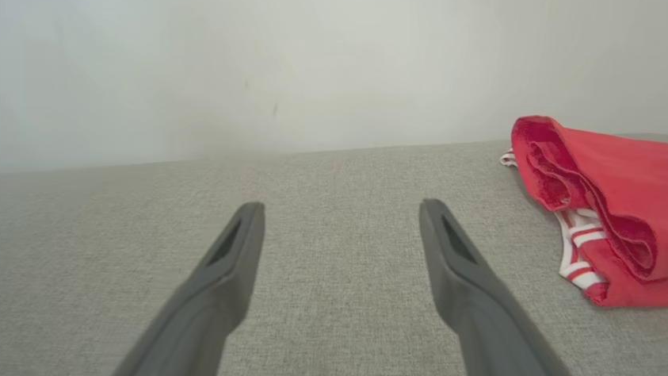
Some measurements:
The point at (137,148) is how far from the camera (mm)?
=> 591 millimetres
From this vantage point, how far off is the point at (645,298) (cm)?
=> 17.7 centimetres
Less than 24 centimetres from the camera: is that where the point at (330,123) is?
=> no
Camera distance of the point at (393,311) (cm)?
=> 19.9 centimetres
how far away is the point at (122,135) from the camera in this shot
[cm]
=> 58.2 centimetres
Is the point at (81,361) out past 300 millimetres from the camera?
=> no
